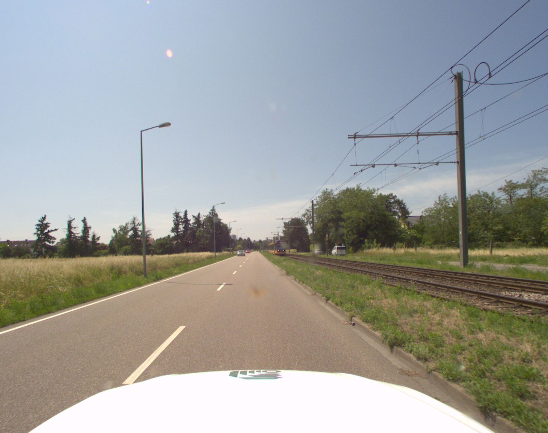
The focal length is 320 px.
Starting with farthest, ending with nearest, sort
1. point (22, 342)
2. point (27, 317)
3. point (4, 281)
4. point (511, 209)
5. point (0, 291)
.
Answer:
point (511, 209) > point (4, 281) > point (0, 291) > point (27, 317) > point (22, 342)

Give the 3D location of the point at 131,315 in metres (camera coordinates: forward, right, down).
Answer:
(7.38, -3.54, 2.40)

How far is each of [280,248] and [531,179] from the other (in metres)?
46.0

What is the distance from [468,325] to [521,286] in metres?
7.72

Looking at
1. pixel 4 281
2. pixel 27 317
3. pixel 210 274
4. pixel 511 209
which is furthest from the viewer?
pixel 511 209

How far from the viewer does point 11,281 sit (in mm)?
9228

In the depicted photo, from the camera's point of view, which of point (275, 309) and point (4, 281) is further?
point (4, 281)

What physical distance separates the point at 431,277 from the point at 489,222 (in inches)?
2277

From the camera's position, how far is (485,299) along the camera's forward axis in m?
8.80

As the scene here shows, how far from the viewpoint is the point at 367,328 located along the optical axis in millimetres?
5772

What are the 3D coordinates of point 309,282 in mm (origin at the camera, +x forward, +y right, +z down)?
(12704, 1418, 2646)

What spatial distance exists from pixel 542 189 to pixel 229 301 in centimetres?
6857

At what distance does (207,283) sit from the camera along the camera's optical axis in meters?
14.7

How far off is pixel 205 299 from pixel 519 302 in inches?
328

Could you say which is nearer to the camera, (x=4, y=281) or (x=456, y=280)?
(x=4, y=281)

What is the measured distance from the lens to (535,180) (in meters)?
57.2

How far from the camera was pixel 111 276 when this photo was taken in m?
15.1

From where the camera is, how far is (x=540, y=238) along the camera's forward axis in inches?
2350

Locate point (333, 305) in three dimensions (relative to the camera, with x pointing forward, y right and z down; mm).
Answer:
(8208, 1535, 2298)

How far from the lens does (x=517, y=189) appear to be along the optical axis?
63.4 metres

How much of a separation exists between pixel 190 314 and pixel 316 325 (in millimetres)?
3069

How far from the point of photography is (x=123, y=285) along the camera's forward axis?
526 inches

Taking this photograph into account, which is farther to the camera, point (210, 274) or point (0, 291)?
point (210, 274)
